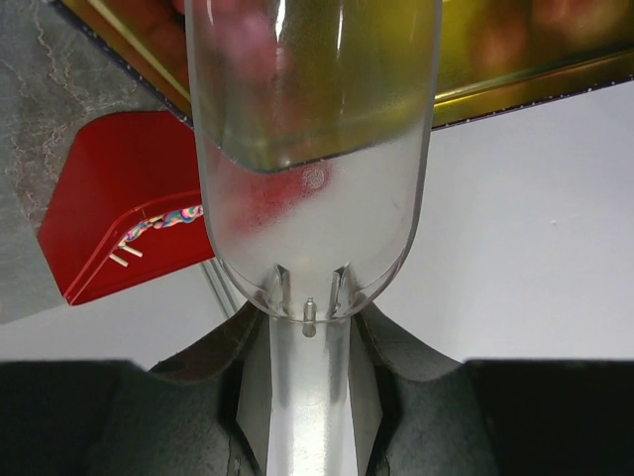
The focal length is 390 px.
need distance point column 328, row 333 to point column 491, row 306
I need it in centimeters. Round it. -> 44 cm
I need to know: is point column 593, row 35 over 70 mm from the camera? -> Yes
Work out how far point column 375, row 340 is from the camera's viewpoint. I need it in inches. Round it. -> 3 in
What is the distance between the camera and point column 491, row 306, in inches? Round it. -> 19 in
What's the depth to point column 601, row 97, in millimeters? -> 372 mm
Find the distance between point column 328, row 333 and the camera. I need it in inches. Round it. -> 4 in
